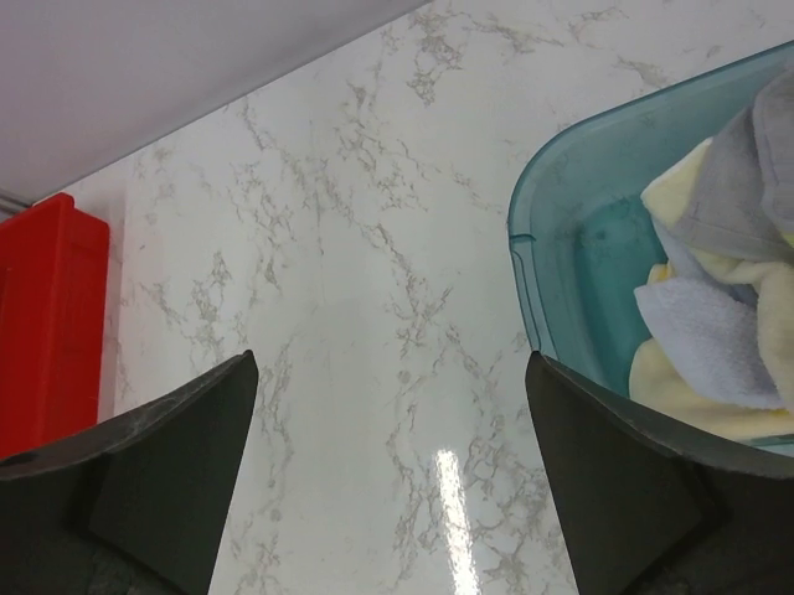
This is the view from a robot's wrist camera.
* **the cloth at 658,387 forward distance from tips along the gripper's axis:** 86 millimeters
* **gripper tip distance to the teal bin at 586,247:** 319 millimeters
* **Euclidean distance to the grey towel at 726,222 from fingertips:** 272 millimeters
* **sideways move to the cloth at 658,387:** right 183 millimeters
